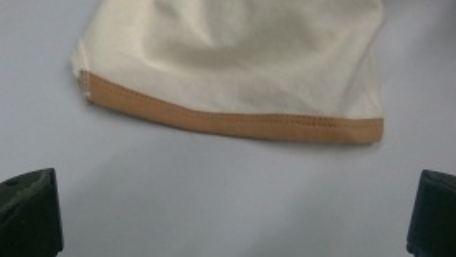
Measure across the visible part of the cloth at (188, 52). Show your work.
True span ~ 14.0 cm
Edge pixels: (74, 52), (371, 52)
Span in the image = 371 - 74 = 297 px
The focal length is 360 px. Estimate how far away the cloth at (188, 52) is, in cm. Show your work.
Distance from the camera = focal length * true span / span in the image = 360 * 14.0 / 297 = 17.0 cm
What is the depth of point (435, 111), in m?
0.19
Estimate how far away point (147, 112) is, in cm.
16.9
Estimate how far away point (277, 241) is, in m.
0.15
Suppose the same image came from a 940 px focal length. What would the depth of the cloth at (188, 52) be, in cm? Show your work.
Distance from the camera = focal length * true span / span in the image = 940 * 14.0 / 297 = 44.3 cm
